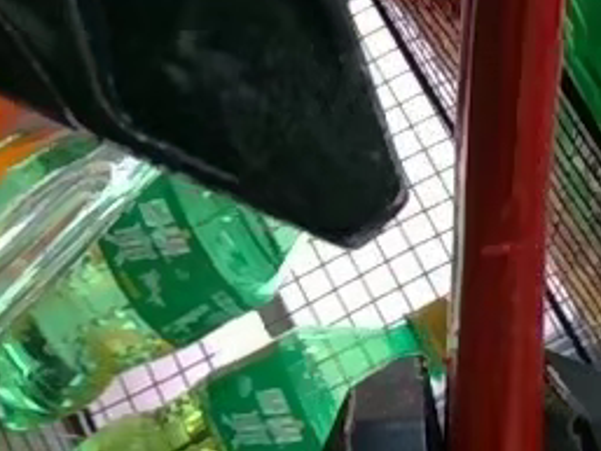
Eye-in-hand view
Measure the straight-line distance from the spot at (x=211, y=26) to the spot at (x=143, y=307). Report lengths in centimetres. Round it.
Roughly 26 cm.
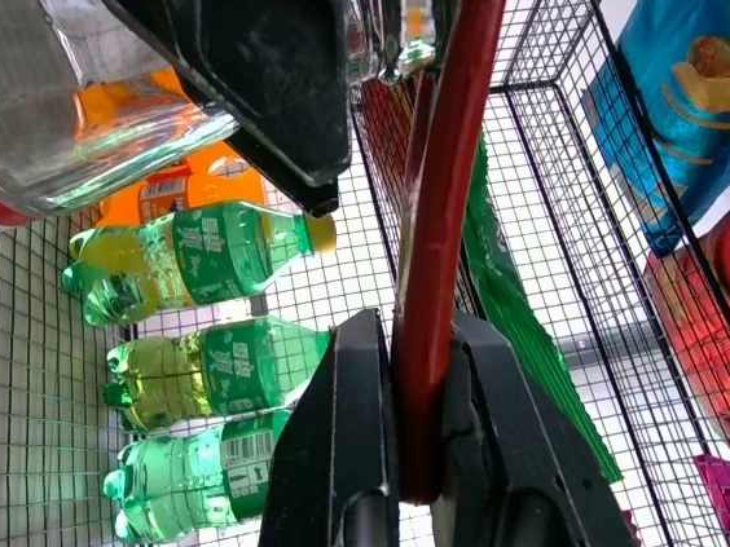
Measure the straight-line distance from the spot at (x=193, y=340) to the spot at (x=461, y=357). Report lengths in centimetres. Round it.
Roughly 28 cm.
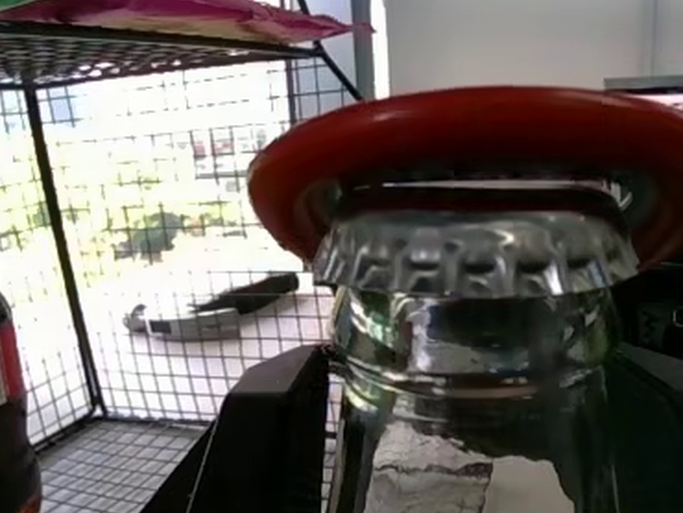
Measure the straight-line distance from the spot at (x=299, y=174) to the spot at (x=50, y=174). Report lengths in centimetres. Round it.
Roughly 43 cm.
